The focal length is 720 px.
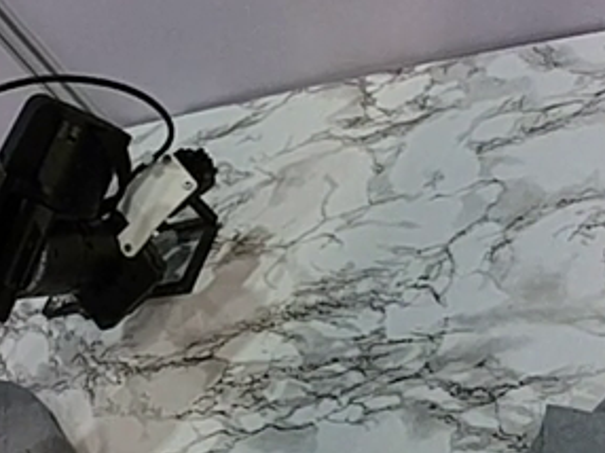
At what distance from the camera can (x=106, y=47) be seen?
824 mm

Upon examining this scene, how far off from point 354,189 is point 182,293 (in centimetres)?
17.0

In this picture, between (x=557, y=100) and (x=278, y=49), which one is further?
(x=278, y=49)

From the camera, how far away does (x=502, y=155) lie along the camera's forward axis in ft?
1.626

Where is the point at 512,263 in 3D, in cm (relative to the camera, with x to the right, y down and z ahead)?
(12.8, 2.3, 42.8)

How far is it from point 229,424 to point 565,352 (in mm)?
226

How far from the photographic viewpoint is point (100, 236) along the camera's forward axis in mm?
492

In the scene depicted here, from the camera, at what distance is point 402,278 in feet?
1.552

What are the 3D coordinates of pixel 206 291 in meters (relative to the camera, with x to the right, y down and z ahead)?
(-0.079, 0.053, 0.588)

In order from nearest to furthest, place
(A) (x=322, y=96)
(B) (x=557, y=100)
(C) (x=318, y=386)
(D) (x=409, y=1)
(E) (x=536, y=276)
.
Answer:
(E) (x=536, y=276) → (C) (x=318, y=386) → (B) (x=557, y=100) → (D) (x=409, y=1) → (A) (x=322, y=96)

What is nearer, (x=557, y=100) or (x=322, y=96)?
(x=557, y=100)

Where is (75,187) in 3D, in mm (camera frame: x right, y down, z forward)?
(-138, -23, 425)

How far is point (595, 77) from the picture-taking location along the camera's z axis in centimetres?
48.9

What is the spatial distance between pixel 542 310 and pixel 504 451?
0.285ft

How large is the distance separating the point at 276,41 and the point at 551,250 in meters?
0.385

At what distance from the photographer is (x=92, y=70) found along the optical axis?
878 millimetres

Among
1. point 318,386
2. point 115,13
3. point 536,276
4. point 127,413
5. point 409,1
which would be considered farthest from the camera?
point 115,13

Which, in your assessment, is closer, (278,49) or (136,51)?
(278,49)

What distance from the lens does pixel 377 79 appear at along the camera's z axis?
0.660 meters

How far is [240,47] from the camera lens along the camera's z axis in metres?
0.726

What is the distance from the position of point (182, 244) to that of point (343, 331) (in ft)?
0.738

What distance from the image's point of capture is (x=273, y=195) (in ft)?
2.052

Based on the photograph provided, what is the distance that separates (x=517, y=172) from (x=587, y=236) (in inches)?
3.34
